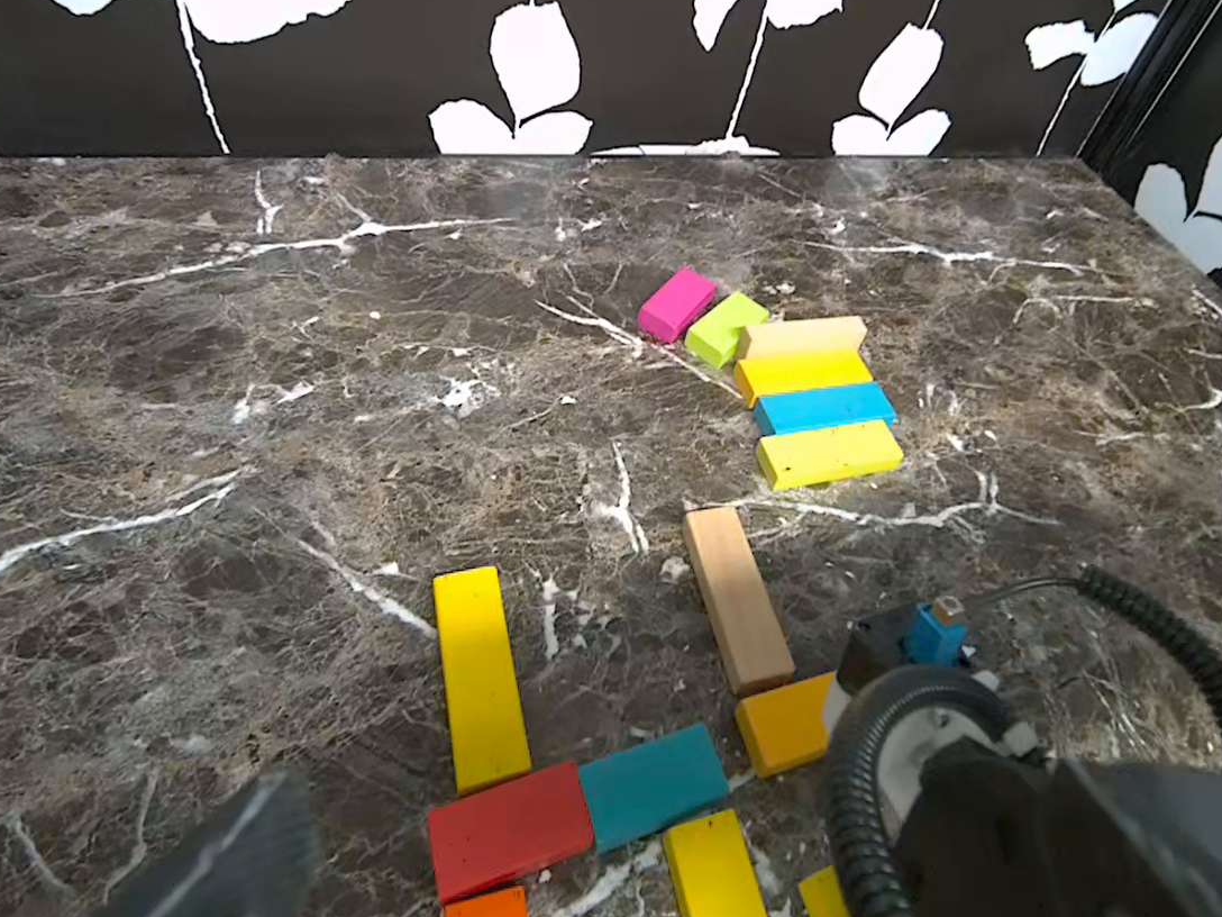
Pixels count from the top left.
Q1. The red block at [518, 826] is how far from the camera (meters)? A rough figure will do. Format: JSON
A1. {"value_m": 0.29}

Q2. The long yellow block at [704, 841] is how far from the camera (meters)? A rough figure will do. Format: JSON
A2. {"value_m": 0.30}

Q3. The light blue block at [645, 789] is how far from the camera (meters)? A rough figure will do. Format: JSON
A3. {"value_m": 0.31}

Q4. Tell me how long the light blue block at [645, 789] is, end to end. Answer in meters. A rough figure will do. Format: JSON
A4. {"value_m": 0.06}

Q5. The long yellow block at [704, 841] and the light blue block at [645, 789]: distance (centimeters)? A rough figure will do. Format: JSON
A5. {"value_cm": 3}

